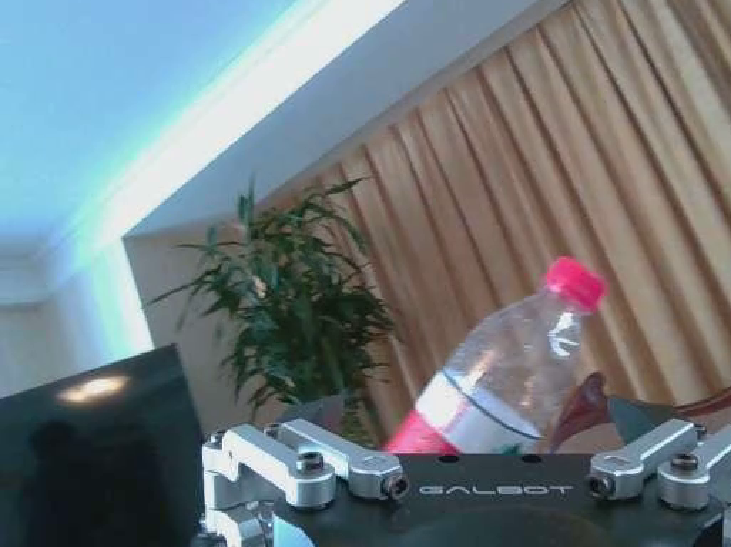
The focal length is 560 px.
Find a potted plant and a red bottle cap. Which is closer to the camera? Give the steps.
Potted plant: pixel (295, 301), depth ≈ 218.2 cm
Red bottle cap: pixel (567, 279), depth ≈ 29.1 cm
Depths: 29.1 < 218.2
Closer: red bottle cap
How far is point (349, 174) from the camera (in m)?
2.913
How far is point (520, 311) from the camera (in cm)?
29.1
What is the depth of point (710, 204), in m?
2.077
